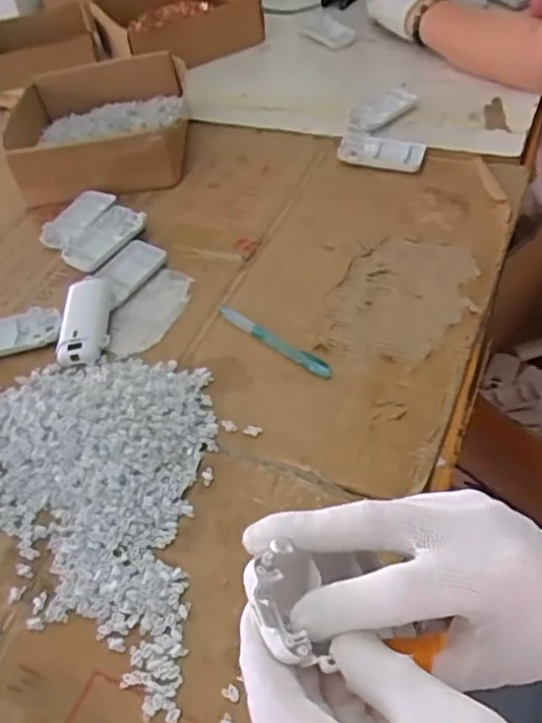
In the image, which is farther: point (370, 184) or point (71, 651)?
point (370, 184)

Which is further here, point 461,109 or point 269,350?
point 461,109

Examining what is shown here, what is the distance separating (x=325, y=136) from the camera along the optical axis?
75.9 cm

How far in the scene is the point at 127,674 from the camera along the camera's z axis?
15.27 inches

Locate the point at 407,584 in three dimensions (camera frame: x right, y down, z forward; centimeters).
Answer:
(5.2, 8.5, 23.9)

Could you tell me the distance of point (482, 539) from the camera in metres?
0.25

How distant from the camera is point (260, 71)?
0.85 m

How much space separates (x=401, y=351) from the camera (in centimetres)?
54.7

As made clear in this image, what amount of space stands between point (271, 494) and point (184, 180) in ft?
1.37

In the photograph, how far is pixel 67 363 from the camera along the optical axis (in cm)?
56.2

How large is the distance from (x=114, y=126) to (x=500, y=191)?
473mm

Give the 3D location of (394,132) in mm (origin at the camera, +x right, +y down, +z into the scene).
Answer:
(138, -257, 735)

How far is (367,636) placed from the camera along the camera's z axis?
235mm

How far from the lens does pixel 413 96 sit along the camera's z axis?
786 millimetres

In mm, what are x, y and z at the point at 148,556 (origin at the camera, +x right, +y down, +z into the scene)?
(-86, 138, 438)

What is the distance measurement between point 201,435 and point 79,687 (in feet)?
0.64

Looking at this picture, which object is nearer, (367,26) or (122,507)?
(122,507)

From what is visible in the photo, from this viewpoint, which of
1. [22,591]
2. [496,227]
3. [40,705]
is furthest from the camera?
[496,227]

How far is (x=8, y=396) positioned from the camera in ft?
1.78

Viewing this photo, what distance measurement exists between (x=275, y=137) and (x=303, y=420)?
41.4 cm

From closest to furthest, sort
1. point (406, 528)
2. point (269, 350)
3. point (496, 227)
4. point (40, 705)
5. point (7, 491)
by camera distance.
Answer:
point (406, 528) → point (40, 705) → point (7, 491) → point (269, 350) → point (496, 227)

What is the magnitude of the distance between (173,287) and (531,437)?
39.9 cm

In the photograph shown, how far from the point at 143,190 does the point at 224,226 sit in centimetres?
11.9
